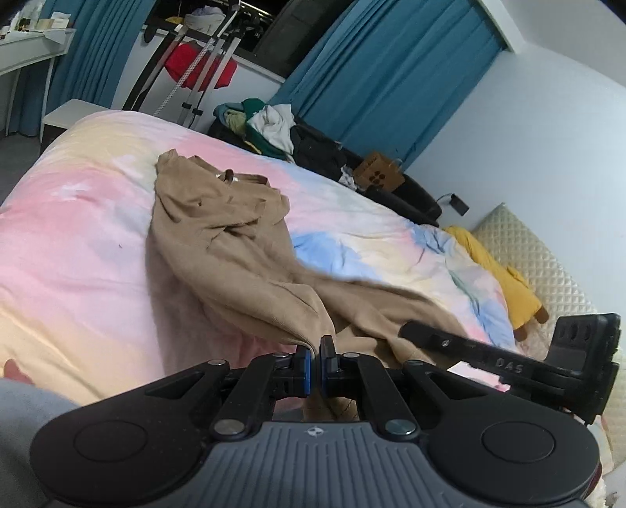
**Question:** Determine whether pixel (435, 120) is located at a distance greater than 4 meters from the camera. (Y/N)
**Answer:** N

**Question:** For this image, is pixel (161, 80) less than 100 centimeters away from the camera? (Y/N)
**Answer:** N

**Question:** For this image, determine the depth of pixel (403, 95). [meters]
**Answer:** about 1.974 meters

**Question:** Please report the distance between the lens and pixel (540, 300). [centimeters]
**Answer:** about 128.0 centimeters

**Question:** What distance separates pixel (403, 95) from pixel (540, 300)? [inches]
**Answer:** about 70.7 inches

